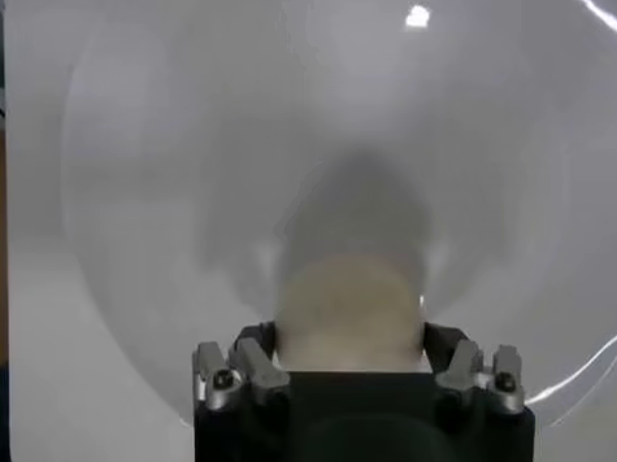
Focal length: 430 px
> How far from the spot at pixel column 86, row 421 is the plate at pixel column 533, row 187?
I get 28.9 centimetres.
> Report the depth value at the spot at pixel column 127, row 364.
Its depth is about 24.9 centimetres.
> If I'm looking through this camera, how far away is the spot at pixel column 363, row 349?
It's 21.6 centimetres away.
> Report the depth value at the plate at pixel column 533, row 187.
Estimated at 23.5 centimetres.
> What is the distance between the spot at pixel column 509, row 26 and the spot at pixel column 127, row 364, measured point to point?
Approximately 28.6 centimetres.
> In this image, is the spot at pixel column 86, row 421 over 40 centimetres away from the camera? (Y/N)
N
> How far does the camera sit from the spot at pixel column 570, row 440?
The camera is 24.5 centimetres from the spot at pixel column 570, row 440.
